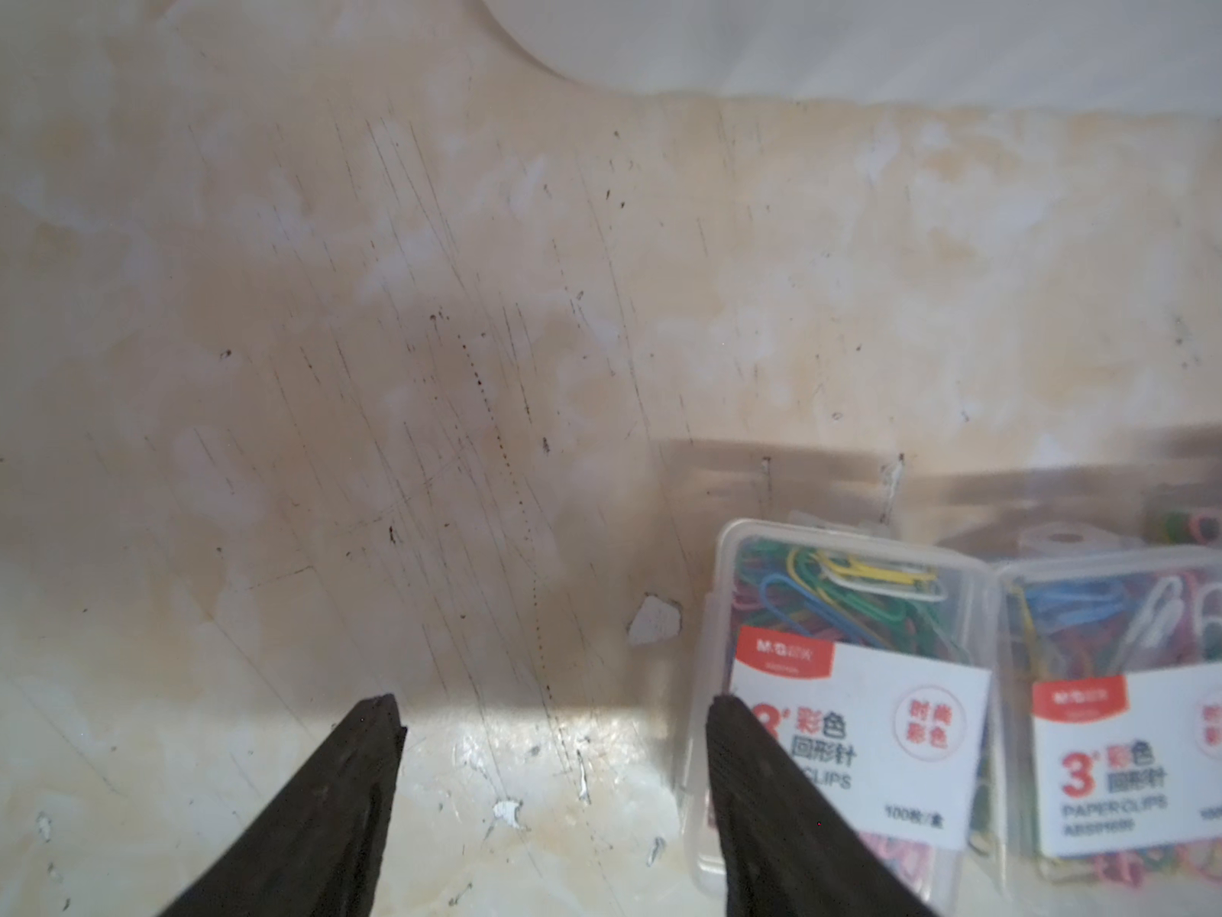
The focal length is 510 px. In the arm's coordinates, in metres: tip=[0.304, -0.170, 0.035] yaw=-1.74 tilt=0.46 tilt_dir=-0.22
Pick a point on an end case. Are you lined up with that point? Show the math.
End case: at (842, 698)
Where the gripper would land: (537, 673)
Gap right in the picture ≈ 0.056 m
Gap up in the picture ≈ 0.005 m (measured in the arm's xy plane; from this camera angle, the point appears below the landing spot)
Picture right, in the arm's axes = (cos(yaw), sin(yaw)) = (cos(-1.74), sin(-1.74)) = (-0.168, -0.986)
Picture up, in the arm's axes = (-sin(yaw), cos(yaw)) = (0.986, -0.168)
Move = gap right × picture right + gap up × picture up = 0.056 × (-0.168, -0.986) + 0.005 × (0.986, -0.168) = (-0.004, -0.056) m
Goal = tip + move = (0.304, -0.170) + (-0.004, -0.056) = (0.300, -0.226) m
Length of the move = √((-0.004)² + (-0.056)²) = 0.056 m
Lined up (within 0.02 m)? 0.056 ≥ 0.02, so no
